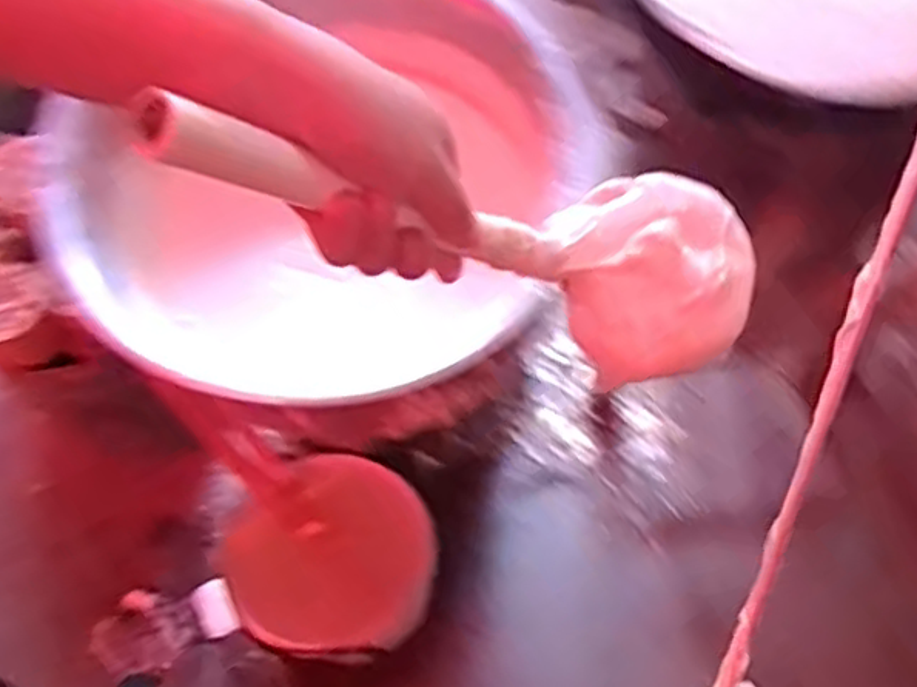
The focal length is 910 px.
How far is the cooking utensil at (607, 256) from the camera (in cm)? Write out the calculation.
Edges: (145, 147), (753, 245)
Physical size ≈ 26.2 cm
Size in the image = √((753 - 145)² + (245 - 147)²) = 616 px
Depth = focal length × physical size / size in the image = 910 × 26.2 / 616 = 38.7 cm
